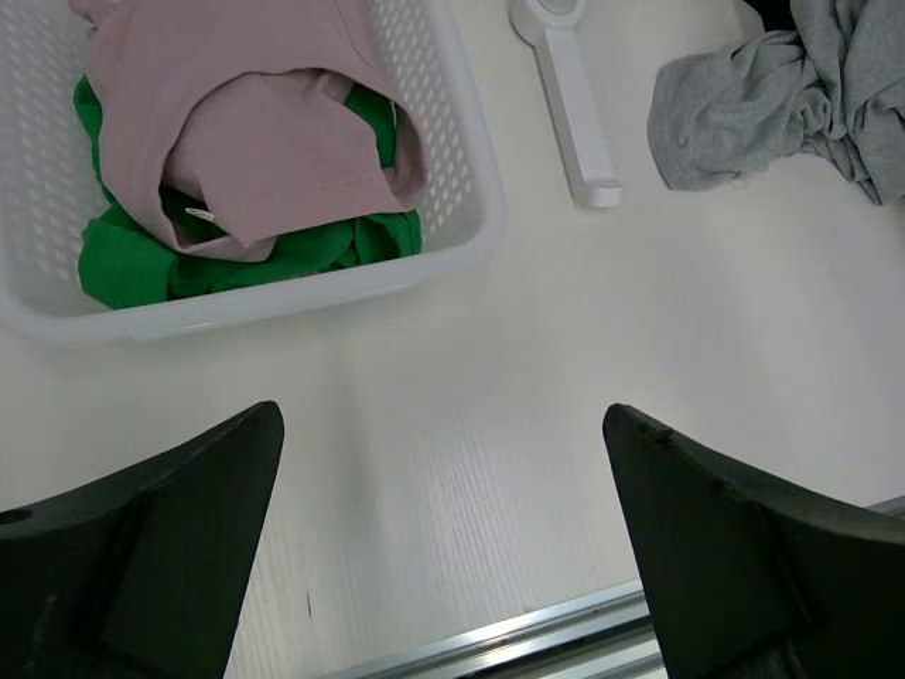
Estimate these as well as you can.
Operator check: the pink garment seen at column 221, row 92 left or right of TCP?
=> Left
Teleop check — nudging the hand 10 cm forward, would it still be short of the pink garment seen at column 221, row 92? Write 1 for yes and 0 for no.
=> 1
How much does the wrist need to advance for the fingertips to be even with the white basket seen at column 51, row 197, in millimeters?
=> 176 mm
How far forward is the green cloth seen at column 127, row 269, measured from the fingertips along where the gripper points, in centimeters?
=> 13.5 cm
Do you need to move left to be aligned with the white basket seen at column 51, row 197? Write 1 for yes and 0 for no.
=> 1
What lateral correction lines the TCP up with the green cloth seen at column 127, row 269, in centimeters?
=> Left by 17.2 cm
